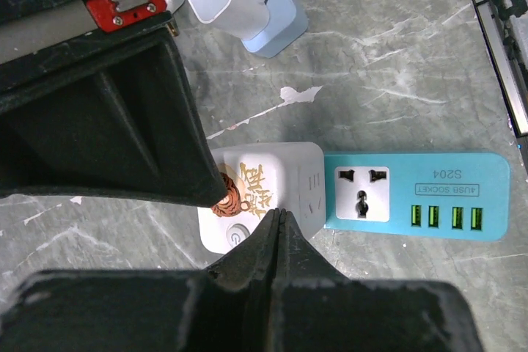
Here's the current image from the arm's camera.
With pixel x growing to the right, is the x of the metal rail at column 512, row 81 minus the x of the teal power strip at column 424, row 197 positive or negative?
Positive
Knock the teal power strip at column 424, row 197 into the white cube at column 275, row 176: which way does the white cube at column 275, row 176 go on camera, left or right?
Left
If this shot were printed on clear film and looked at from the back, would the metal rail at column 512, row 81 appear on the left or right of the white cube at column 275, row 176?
Left
